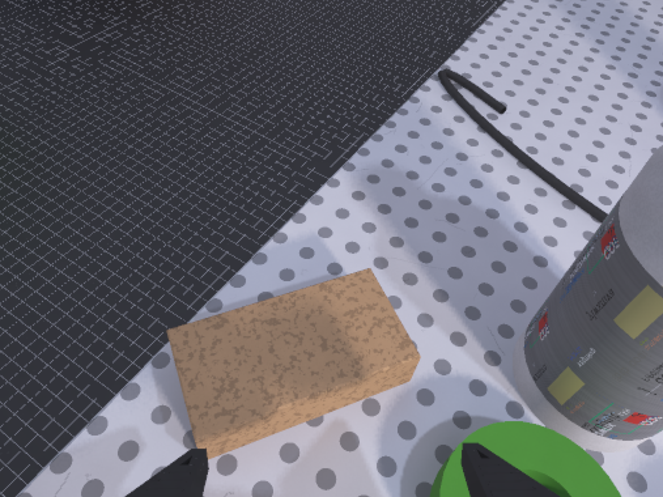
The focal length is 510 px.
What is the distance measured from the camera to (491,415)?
21.8cm

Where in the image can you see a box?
(289,360)

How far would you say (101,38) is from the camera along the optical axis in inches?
73.67

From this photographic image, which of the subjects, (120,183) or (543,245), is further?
(120,183)

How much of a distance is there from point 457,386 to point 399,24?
6.956ft

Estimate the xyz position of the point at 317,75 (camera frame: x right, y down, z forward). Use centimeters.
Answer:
(-5.1, -61.7, 182.3)

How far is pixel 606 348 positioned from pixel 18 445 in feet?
3.655

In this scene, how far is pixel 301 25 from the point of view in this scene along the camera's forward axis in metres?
2.031

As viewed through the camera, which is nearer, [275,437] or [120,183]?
[275,437]

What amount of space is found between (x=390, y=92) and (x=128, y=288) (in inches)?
43.39

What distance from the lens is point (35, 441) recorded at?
983 millimetres

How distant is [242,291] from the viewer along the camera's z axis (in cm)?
24.9

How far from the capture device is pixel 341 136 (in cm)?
161.9

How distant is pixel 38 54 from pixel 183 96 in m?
0.566

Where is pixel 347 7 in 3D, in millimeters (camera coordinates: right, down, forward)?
(66, -1014, 2152)

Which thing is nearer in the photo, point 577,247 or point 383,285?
point 383,285

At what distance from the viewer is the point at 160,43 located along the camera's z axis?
73.91 inches

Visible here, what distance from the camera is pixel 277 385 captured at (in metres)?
0.194
